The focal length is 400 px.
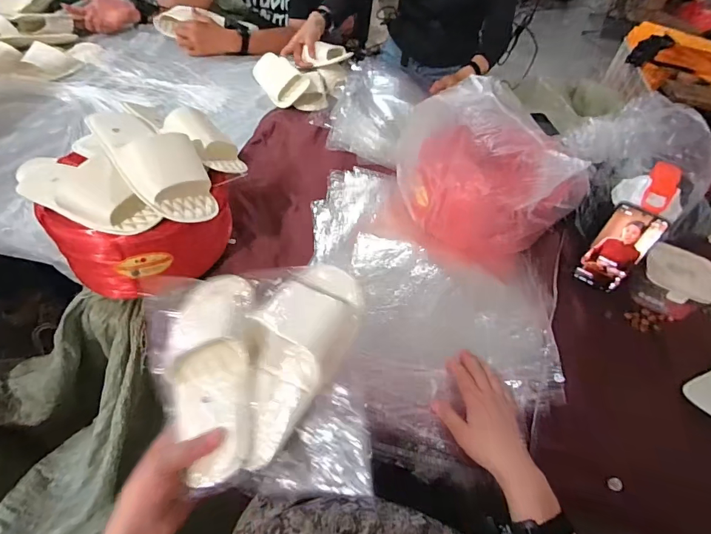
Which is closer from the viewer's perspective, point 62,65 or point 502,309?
point 502,309

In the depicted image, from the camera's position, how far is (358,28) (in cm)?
179.9

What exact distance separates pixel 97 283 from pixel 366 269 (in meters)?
0.424

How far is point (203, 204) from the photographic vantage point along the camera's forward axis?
23.00 inches

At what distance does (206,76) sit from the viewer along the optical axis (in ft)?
3.672

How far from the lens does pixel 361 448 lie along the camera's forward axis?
38.6 cm

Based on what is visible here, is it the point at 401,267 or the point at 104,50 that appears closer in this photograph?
the point at 401,267

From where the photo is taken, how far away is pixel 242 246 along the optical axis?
72.8 centimetres

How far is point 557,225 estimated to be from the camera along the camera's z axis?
2.669 feet

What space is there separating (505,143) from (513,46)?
1.129 m

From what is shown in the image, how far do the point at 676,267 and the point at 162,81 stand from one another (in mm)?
1254

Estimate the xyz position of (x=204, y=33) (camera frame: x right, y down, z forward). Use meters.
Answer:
(-0.462, -0.712, 1.212)

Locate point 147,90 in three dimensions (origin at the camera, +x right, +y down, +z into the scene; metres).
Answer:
(-0.545, -0.462, 1.039)

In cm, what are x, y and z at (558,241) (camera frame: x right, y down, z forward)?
(40.2, -5.1, 78.8)

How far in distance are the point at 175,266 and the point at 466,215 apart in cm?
48.0

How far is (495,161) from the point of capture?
25.87 inches

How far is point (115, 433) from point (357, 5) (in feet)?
4.561

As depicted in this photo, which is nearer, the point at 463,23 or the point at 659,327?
the point at 659,327

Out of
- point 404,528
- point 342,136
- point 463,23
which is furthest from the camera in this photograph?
point 463,23

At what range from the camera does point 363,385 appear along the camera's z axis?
0.542 metres

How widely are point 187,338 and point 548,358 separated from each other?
1.587 ft

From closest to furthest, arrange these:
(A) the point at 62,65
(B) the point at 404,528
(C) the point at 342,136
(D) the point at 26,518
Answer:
(B) the point at 404,528 < (D) the point at 26,518 < (C) the point at 342,136 < (A) the point at 62,65

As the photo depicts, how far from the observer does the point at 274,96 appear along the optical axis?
110.4cm
